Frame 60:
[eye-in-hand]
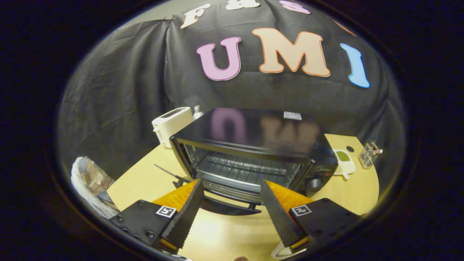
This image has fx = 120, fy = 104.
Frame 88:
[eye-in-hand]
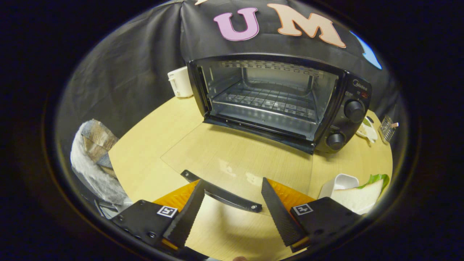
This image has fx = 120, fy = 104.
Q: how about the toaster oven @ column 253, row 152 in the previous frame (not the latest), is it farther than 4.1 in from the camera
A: yep
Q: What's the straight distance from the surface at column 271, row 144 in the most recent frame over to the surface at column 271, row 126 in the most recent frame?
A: 1.8 in
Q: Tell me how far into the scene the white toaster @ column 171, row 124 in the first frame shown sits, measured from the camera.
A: 18.8 in
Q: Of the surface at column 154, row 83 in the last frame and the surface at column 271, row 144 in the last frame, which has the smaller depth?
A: the surface at column 271, row 144 in the last frame
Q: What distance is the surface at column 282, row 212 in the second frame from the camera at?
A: 2.7 in
